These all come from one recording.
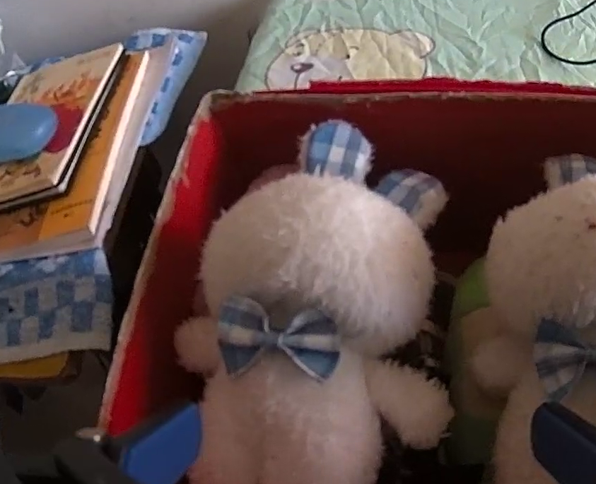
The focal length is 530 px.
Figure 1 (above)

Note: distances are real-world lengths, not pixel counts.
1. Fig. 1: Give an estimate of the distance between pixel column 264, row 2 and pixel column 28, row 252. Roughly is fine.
~42 centimetres
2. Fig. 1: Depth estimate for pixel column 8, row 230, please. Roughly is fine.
~43 centimetres
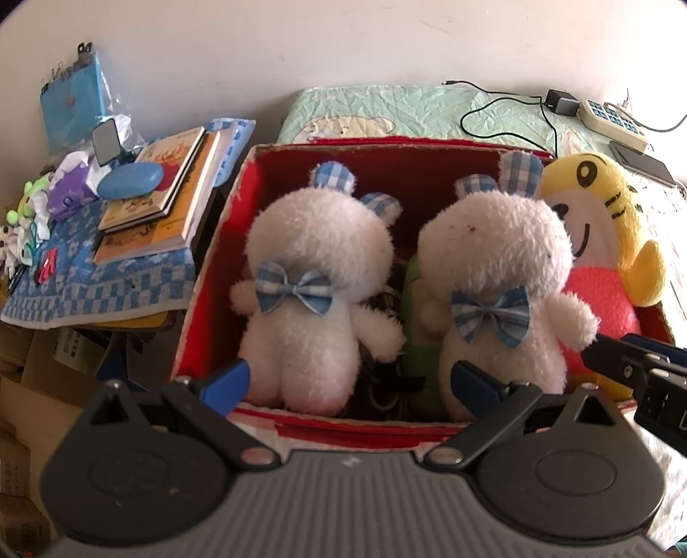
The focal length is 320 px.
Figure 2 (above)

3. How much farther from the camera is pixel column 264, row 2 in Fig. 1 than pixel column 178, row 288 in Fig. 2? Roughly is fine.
28 centimetres
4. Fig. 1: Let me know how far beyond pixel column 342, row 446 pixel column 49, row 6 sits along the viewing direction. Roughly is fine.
~49 centimetres
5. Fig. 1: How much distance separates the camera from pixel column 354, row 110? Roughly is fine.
~24 centimetres
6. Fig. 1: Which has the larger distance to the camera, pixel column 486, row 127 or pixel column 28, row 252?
pixel column 28, row 252
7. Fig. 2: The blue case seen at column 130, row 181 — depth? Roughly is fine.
~38 centimetres
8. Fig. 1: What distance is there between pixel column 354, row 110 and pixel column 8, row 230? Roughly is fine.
~35 centimetres
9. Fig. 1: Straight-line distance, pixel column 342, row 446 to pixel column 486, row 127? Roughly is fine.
~16 centimetres
